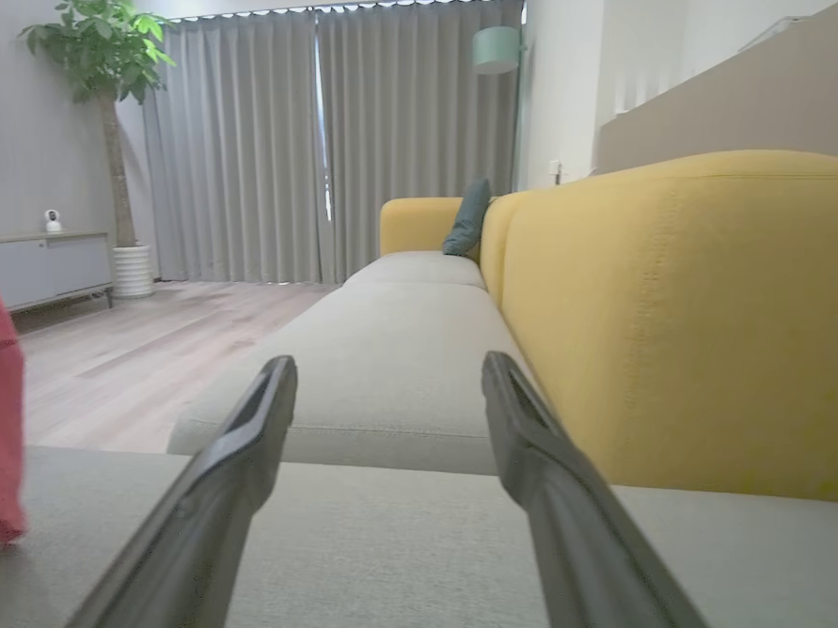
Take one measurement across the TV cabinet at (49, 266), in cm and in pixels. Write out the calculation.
True size ≈ 36.3 cm
Edges: (43, 234), (56, 300)
Size in the image = √((56 − 43)² + (300 − 234)²) = 67 px
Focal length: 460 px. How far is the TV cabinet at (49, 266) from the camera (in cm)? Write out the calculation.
Distance from the camera = focal length × true size ÷ size in the image = 460 × 36.3 ÷ 67 = 249.2 cm
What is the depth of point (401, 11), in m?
3.406
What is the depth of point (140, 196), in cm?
378.0
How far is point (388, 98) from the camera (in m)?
3.557
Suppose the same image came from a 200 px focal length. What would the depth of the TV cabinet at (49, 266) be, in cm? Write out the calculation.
Distance from the camera = focal length × true size ÷ size in the image = 200 × 36.3 ÷ 67 = 108.4 cm
